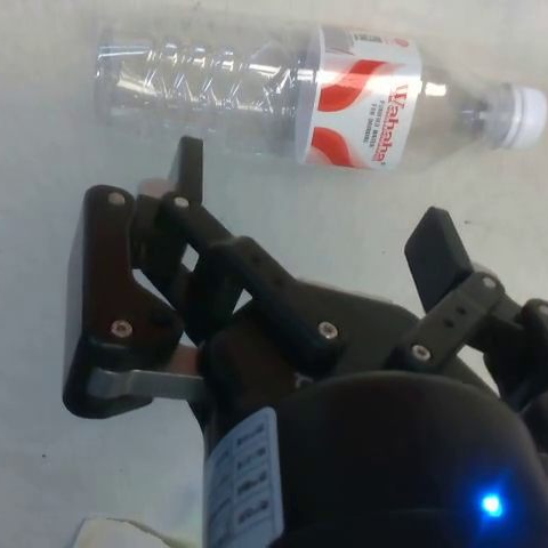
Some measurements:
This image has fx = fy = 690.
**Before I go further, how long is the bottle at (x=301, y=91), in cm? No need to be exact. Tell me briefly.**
22 centimetres, roughly.

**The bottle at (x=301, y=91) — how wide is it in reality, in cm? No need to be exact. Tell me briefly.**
Approximately 7 centimetres.

